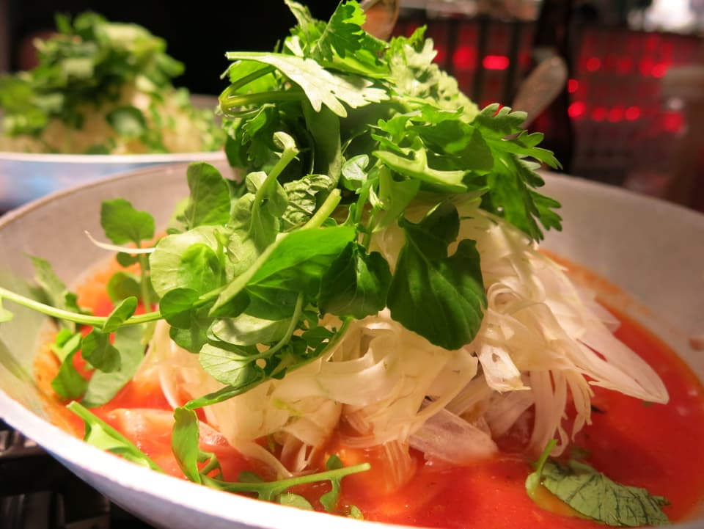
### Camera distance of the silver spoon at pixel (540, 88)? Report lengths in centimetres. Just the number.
40.3

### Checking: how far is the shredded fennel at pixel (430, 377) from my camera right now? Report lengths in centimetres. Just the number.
23.9

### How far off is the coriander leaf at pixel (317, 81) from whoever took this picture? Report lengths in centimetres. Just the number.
23.6

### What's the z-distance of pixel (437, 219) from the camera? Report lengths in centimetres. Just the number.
23.2

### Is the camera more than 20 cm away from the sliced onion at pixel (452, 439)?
Yes.

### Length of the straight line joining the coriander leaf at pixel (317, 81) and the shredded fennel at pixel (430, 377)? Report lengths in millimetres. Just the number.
82

